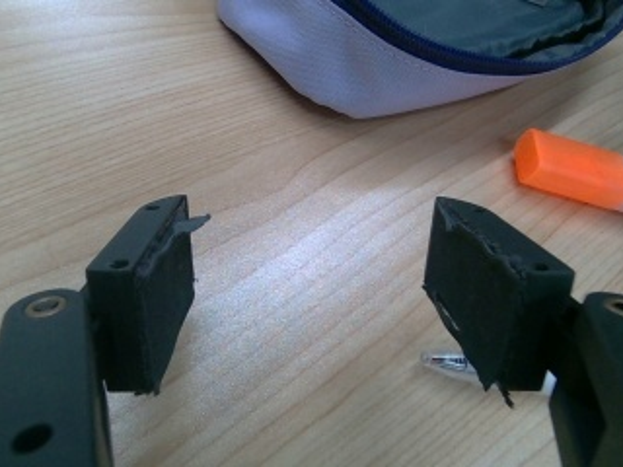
From where this photo was taken, how far away is the pen at (444, 362)?
A. 12.3 centimetres
B. 21.2 centimetres
A

How far is the pen at (444, 362) located from the surface at (600, 337)?
A. 2.9 centimetres
B. 6.1 centimetres
B

How far is the surface at (123, 148) from me, looking through this camera?
A. 14.1 centimetres
B. 26.2 centimetres
A

Which is farther from the spot the photo was taken from, the surface at (585, 431) or the surface at (368, 302)?
A. the surface at (585, 431)
B. the surface at (368, 302)
B

What's the camera's distance to the surface at (600, 337)?
A. 22.3 centimetres
B. 6.6 centimetres
C. 40.9 centimetres
D. 12.2 centimetres
B

